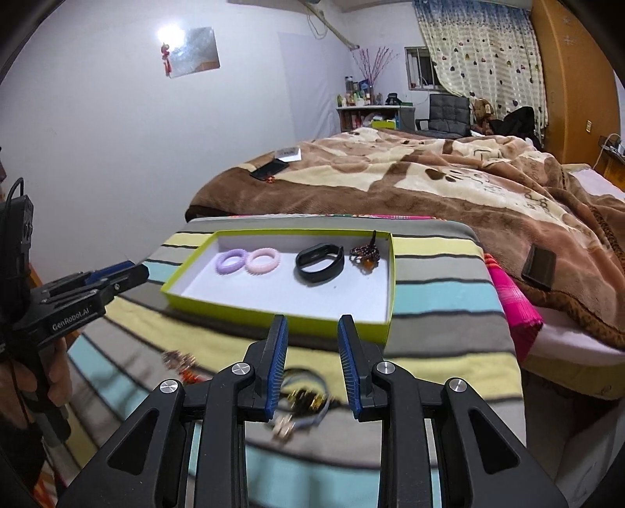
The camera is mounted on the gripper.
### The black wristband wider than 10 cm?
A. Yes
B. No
B

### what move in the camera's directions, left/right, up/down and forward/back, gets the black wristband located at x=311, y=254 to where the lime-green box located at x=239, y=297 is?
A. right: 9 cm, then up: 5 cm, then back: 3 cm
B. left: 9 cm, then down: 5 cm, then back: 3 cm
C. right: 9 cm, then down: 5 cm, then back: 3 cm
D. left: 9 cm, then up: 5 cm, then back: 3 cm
B

